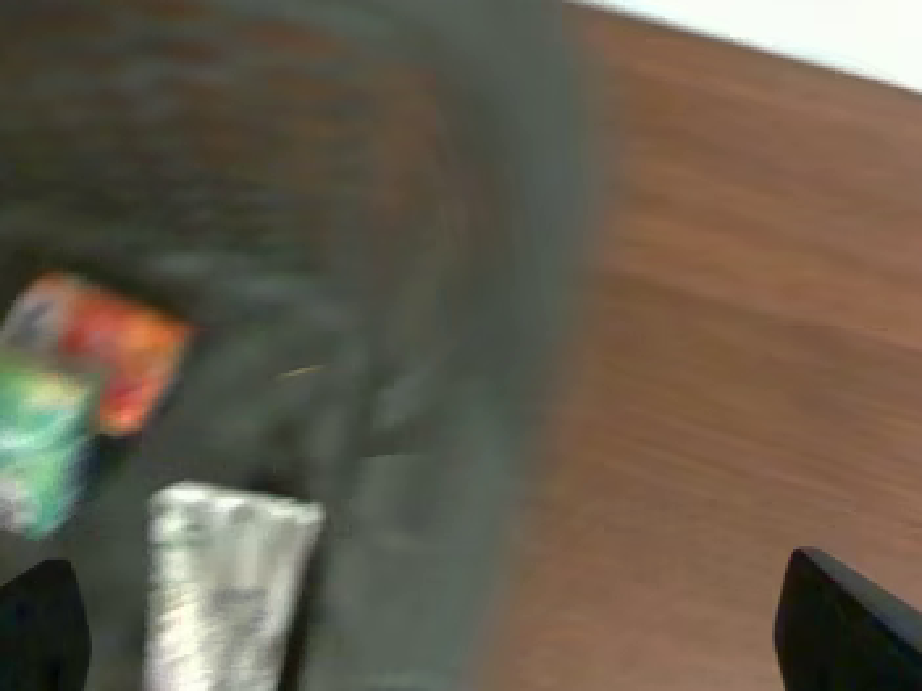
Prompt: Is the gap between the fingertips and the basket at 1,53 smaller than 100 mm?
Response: No

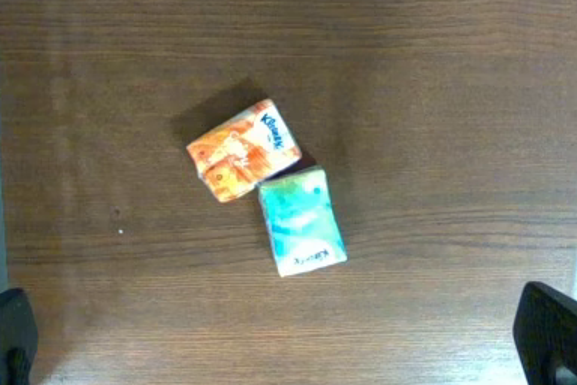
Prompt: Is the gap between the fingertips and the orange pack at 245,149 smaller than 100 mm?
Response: No

